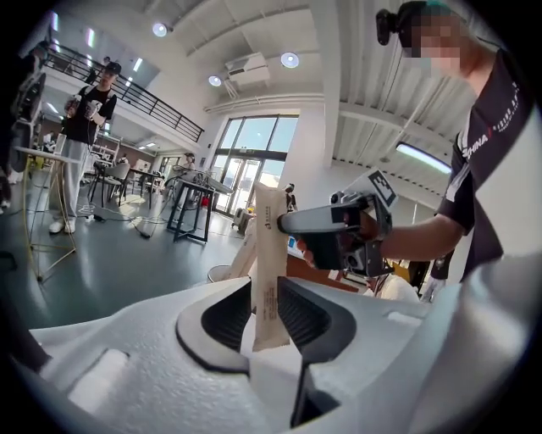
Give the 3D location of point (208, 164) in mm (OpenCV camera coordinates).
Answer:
(-2516, -2159, 4985)

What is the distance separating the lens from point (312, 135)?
340.2cm

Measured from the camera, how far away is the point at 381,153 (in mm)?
2063

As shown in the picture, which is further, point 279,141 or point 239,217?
point 279,141

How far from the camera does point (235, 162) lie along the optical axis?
15.577 feet

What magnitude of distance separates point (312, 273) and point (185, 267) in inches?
42.34

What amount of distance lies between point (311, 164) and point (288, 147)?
1187 mm

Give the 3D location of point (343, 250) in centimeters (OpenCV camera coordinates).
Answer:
(11.2, 5.3, 17.0)

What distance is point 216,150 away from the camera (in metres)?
5.121

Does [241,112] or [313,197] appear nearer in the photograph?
[313,197]

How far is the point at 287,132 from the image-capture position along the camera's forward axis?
406.9 centimetres

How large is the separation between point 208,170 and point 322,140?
14.747ft

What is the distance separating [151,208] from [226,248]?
2019mm

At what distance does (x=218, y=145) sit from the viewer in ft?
16.717

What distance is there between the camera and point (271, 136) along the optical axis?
13.946ft

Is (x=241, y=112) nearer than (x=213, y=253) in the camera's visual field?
No

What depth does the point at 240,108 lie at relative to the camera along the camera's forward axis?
457.4cm

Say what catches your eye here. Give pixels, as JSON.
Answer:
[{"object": "white cup", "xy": [219, 273]}]
